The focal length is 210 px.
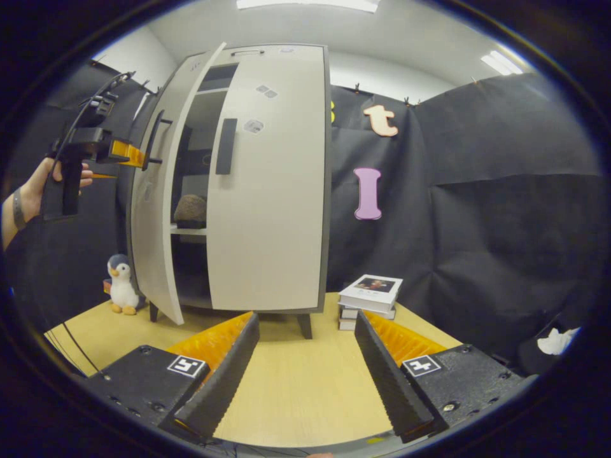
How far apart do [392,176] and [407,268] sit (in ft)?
1.900

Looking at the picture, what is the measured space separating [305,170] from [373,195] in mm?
651

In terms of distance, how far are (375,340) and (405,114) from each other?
1414mm

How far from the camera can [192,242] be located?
2.129 feet

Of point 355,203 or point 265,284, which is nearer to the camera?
point 265,284

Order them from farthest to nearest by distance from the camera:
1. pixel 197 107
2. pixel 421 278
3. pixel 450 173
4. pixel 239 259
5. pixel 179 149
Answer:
pixel 421 278 → pixel 450 173 → pixel 179 149 → pixel 197 107 → pixel 239 259

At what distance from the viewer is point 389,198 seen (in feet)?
3.313

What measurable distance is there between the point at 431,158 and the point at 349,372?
1191 mm

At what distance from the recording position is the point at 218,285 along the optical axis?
40.2 centimetres

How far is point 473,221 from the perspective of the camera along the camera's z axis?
775mm

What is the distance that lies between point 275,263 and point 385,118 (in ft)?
3.752

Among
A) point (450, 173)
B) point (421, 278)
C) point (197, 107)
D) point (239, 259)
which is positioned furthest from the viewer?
point (421, 278)

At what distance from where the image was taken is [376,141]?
0.988 metres

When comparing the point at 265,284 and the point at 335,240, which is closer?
the point at 265,284

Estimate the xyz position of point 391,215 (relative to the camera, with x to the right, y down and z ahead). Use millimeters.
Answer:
(454, -80, 1012)

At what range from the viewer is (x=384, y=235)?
101.0 centimetres

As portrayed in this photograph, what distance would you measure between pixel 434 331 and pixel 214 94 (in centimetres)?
105.0

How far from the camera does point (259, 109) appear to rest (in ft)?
1.291

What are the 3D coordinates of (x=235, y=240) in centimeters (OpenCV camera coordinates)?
(-14.5, 2.7, 40.7)

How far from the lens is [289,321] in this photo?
0.539 metres

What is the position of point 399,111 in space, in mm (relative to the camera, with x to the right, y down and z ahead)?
(604, -862, 1000)

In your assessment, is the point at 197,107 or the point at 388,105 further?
the point at 388,105

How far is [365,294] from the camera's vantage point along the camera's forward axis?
0.610m
